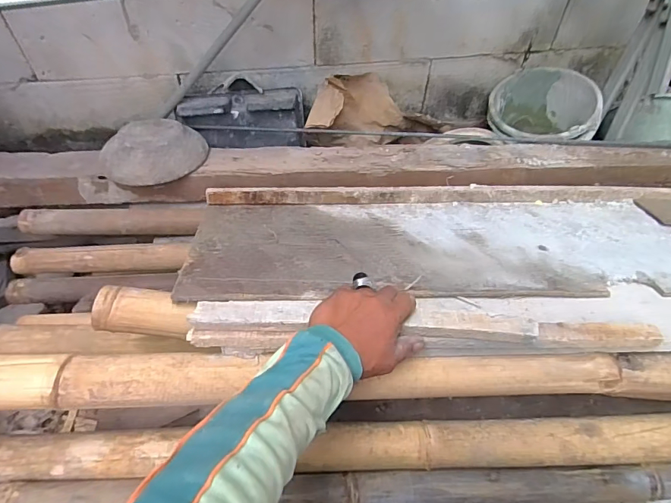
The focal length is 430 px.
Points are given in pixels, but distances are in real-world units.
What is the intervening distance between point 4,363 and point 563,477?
2.323ft

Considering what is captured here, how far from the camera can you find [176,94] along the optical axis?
3.192ft

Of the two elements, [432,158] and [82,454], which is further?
[432,158]

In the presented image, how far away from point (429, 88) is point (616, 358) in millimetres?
784

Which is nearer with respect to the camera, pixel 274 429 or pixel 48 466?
pixel 274 429

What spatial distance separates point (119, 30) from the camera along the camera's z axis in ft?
2.879

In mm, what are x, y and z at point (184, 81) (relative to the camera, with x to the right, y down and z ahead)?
(-348, -396, 970)

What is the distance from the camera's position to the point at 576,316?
0.611 meters

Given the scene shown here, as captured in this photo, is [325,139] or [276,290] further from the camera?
[325,139]

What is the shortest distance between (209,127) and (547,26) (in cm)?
86.4

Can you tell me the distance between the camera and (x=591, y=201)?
35.43 inches

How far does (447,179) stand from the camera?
86.4 centimetres

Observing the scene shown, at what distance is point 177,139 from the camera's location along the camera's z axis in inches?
33.81

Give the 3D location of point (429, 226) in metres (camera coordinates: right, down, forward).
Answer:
(0.176, -0.049, 0.795)

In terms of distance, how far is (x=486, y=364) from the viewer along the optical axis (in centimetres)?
56.4

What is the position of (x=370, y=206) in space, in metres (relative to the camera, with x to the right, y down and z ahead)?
(0.070, -0.092, 0.848)

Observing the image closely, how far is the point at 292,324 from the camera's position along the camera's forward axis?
0.520 m

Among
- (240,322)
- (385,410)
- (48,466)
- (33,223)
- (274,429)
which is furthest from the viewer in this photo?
(33,223)

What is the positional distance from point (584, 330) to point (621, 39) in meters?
0.887

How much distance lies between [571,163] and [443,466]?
0.682 metres

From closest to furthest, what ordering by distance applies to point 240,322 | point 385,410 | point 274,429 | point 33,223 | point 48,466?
1. point 274,429
2. point 240,322
3. point 48,466
4. point 385,410
5. point 33,223

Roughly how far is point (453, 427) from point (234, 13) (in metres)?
0.858

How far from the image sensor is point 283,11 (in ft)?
2.947
